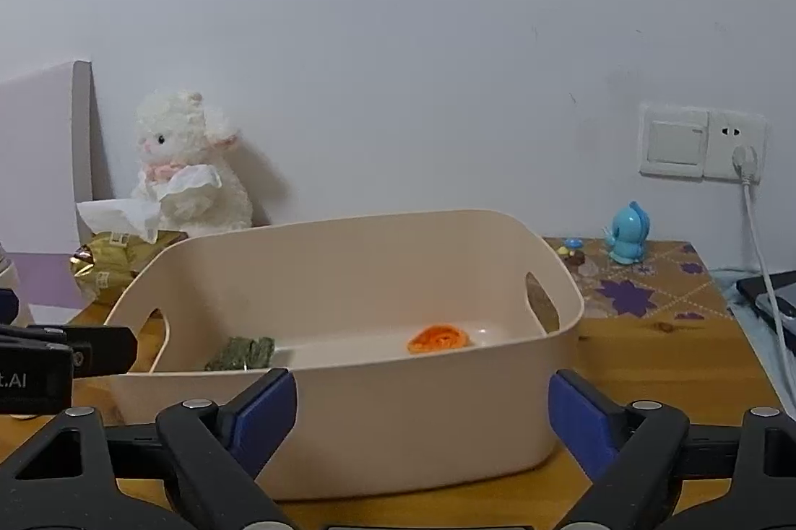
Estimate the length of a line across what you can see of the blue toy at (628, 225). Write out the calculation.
Real size ≈ 7.1 cm
Edge pixels: (621, 263), (634, 201)
Size in pixels = sqrt((634 - 621)^2 + (263 - 201)^2) = 63 px
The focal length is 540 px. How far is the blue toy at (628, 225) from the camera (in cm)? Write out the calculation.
Distance = focal length * real size / size in pixels = 540 * 7.1 / 63 = 60.9 cm
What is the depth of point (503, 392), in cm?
27.3
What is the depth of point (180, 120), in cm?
56.7
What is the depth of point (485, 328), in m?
0.456
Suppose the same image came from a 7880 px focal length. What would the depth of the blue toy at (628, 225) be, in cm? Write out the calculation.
Distance = focal length * real size / size in pixels = 7880 * 7.1 / 63 = 888.1 cm
